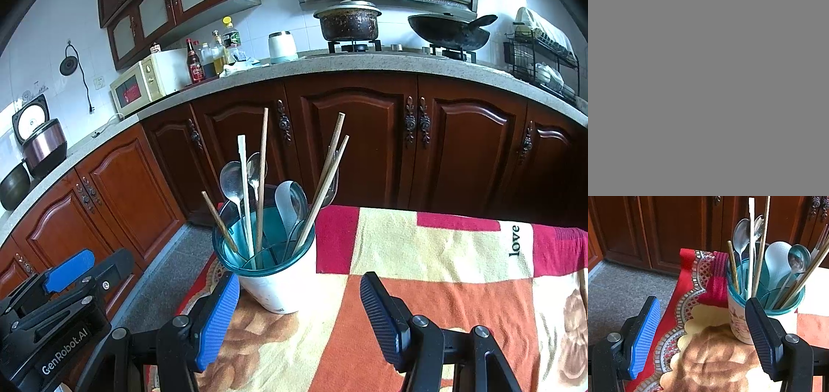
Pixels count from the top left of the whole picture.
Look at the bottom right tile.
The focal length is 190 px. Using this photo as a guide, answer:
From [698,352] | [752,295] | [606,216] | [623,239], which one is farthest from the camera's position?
[623,239]

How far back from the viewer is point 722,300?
39.3cm

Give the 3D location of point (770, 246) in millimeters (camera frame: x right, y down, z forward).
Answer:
(99, -72, 286)

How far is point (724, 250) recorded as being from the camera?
872 mm

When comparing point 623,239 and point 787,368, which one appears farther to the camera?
point 623,239

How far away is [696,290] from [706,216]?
0.477m

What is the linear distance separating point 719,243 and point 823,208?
492 millimetres

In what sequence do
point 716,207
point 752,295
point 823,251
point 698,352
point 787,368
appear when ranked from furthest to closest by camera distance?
point 716,207 → point 698,352 → point 752,295 → point 823,251 → point 787,368

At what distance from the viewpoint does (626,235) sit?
94.3 centimetres

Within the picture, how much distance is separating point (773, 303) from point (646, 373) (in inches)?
9.09

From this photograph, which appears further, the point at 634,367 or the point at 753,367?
the point at 753,367

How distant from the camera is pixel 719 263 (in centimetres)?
40.7

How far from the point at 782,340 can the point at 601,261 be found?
4.395 feet

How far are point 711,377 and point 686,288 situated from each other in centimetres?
20.5

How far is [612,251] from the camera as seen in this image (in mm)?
1075

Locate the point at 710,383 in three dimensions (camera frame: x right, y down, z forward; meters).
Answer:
(0.005, 0.142, 0.277)

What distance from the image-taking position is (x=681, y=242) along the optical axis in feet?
2.959

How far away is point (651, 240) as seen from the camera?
3.035 feet

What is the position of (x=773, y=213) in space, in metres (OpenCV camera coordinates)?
(0.262, -0.311, 0.678)

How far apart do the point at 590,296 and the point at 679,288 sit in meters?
0.894

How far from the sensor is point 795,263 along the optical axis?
0.845 feet

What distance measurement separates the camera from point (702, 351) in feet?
1.039

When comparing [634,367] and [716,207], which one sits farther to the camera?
[716,207]
